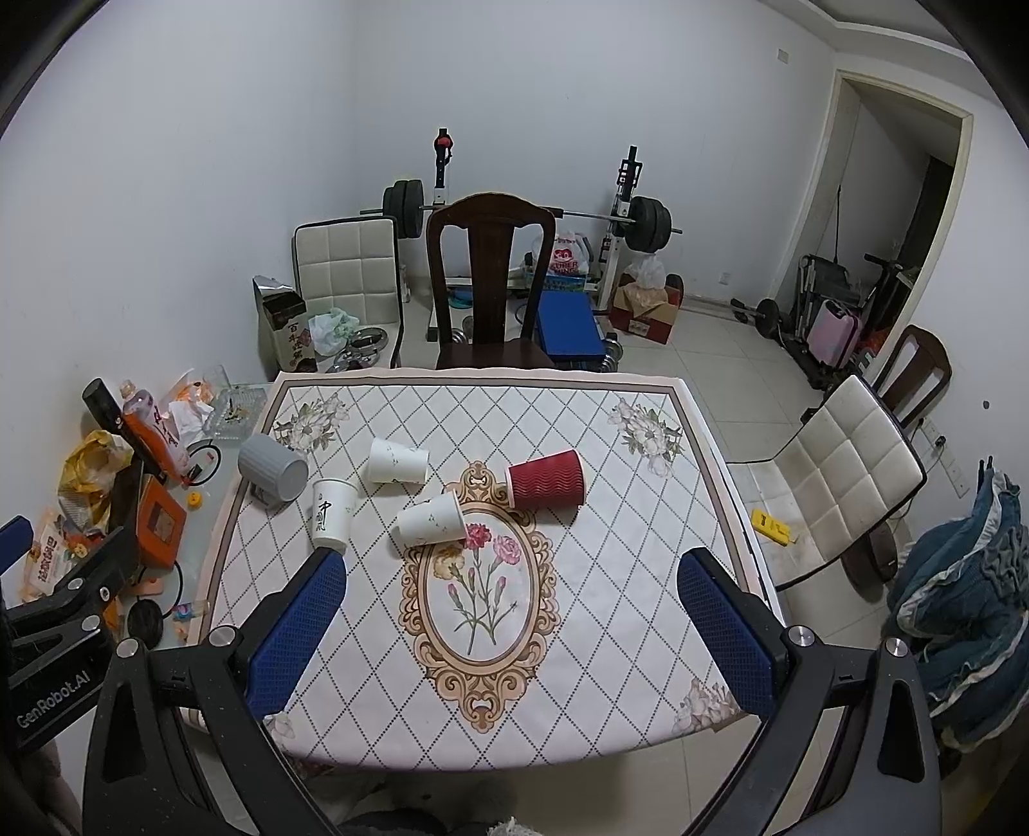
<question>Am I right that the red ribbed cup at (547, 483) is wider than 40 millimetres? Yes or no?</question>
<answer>yes</answer>
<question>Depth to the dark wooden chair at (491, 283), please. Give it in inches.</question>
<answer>49.3</answer>
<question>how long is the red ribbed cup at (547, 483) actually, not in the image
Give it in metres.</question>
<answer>0.112</answer>
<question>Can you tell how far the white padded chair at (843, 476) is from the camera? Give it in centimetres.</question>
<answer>80.7</answer>
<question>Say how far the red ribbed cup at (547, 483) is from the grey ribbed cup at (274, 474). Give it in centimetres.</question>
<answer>40.4</answer>
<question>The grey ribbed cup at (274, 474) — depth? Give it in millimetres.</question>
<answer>512</answer>
